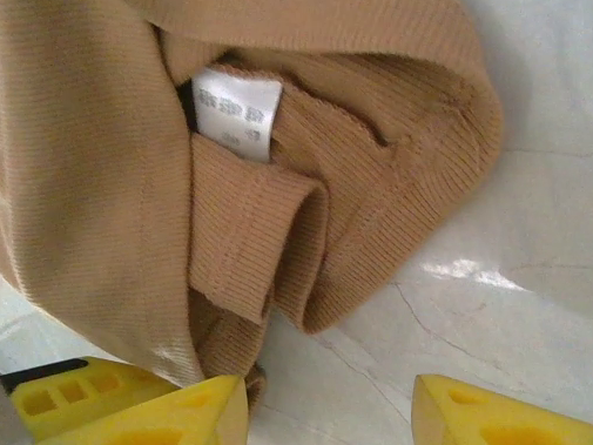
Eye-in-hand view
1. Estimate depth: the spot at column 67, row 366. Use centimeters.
Approximately 17.5 cm.
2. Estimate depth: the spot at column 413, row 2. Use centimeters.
Approximately 9.2 cm.
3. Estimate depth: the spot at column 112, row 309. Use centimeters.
Approximately 14.6 cm.
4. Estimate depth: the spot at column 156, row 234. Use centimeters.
Approximately 14.2 cm.
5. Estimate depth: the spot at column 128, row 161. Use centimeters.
Approximately 14.0 cm.
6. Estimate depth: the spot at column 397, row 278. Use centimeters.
Approximately 12.6 cm.
